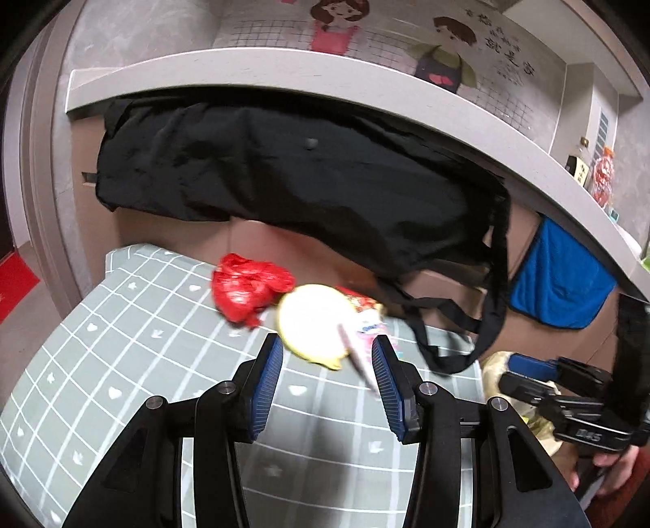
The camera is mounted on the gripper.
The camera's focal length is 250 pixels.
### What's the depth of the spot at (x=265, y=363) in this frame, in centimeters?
around 9.2 cm

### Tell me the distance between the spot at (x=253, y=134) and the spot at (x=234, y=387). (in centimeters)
around 28.2 cm

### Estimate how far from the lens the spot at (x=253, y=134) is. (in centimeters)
around 25.8 cm

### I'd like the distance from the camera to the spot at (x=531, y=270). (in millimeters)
around 299 mm

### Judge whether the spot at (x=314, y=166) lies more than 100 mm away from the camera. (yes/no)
yes

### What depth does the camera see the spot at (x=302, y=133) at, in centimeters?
around 25.6 cm

